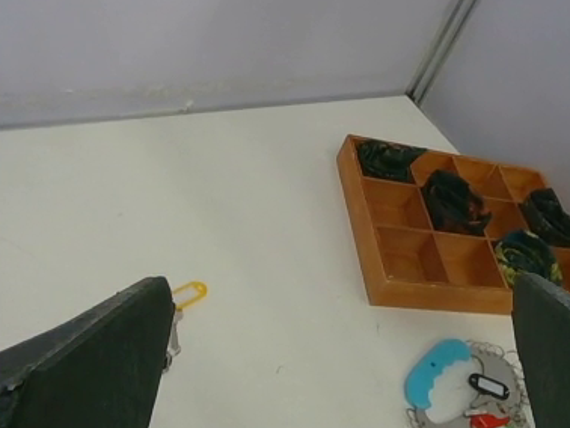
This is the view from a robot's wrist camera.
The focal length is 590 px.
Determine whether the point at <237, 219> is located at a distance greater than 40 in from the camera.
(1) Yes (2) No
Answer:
(2) No
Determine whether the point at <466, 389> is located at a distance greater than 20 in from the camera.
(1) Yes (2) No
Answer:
(1) Yes
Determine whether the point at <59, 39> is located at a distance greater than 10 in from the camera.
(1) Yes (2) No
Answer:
(1) Yes
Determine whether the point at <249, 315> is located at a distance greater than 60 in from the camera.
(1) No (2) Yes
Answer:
(1) No
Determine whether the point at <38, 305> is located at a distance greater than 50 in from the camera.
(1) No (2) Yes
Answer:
(1) No
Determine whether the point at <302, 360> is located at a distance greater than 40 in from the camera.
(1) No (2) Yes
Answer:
(1) No
